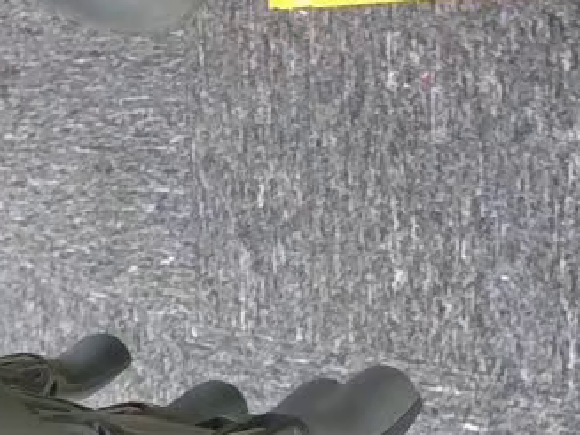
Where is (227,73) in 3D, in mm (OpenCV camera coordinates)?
(-68, -153, 806)

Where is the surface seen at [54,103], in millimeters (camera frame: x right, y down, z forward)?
(-303, -145, 948)

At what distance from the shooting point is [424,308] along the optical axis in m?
0.737

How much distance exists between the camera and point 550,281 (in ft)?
2.210

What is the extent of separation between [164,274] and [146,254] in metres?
0.034

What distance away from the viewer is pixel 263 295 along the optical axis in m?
0.831

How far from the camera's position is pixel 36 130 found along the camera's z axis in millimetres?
971

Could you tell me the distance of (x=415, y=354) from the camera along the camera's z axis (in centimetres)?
74.9

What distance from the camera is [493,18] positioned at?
0.659 meters

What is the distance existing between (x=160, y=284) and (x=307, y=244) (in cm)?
21.2

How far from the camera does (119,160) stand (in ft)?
2.967

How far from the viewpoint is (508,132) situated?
0.670 meters

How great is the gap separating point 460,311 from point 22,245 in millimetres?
605

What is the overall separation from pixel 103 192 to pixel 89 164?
0.133 ft

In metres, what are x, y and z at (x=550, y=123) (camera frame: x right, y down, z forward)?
(0.212, -0.078, 0.652)

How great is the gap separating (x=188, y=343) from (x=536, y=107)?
1.536 feet

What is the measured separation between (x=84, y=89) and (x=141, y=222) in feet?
0.589

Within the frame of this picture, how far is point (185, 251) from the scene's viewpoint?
876mm
